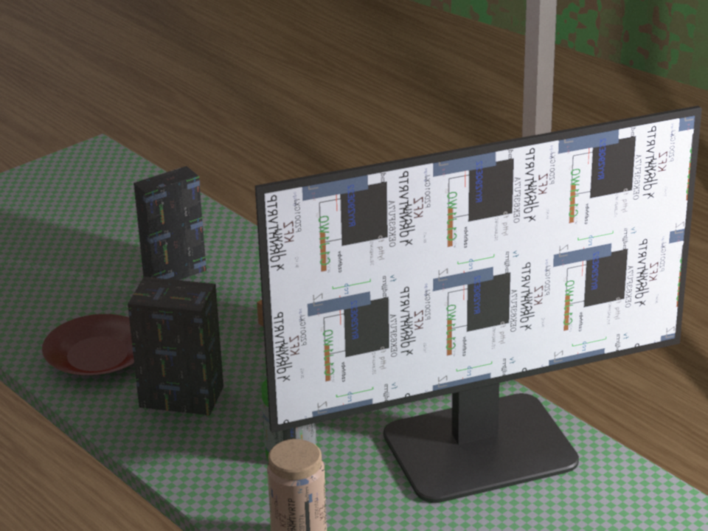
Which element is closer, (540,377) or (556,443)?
(556,443)

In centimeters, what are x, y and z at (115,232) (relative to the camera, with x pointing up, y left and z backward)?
(5.2, 37.6, -271.3)

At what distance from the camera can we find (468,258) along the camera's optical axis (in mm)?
2059

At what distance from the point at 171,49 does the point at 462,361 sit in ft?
11.135

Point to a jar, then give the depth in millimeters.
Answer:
(296, 487), 1987 millimeters

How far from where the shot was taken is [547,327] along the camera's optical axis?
7.062 ft

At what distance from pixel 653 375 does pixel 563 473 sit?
171.1 centimetres

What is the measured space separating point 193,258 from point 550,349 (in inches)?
25.59

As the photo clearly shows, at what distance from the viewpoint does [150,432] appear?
2.271m

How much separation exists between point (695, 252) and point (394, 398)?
7.526 ft

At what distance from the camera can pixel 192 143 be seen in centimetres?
482.8

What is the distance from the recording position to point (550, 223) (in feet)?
6.798

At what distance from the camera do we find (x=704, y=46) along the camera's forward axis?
16.320 ft

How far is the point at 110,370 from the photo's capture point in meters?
2.360

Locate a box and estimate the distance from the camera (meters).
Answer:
[176,345], 2.248 meters

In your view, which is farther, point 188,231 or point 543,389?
point 543,389

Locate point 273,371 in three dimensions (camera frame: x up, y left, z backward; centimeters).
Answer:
(-12.6, 9.5, -205.2)

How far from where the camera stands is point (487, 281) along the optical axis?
6.844 feet

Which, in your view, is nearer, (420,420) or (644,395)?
(420,420)
